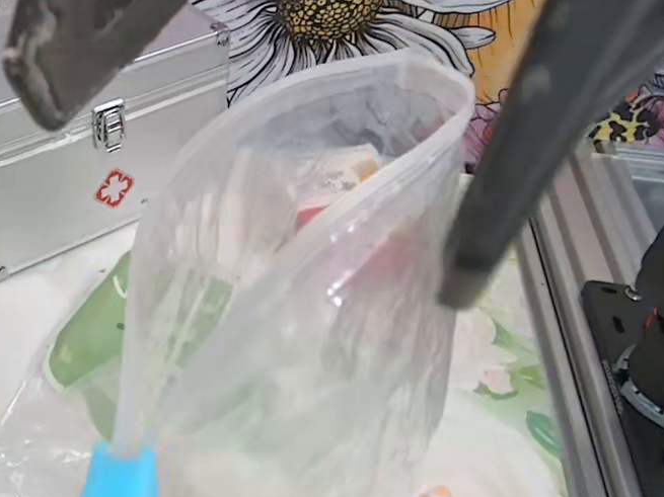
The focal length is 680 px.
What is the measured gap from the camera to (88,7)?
8.9 cm

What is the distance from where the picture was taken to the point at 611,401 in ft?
1.915

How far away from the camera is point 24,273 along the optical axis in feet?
1.872

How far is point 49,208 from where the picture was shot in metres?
0.553

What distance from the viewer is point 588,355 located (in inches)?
24.09

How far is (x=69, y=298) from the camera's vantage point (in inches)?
22.09

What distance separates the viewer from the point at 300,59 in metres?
0.768

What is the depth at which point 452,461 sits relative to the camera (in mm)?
524
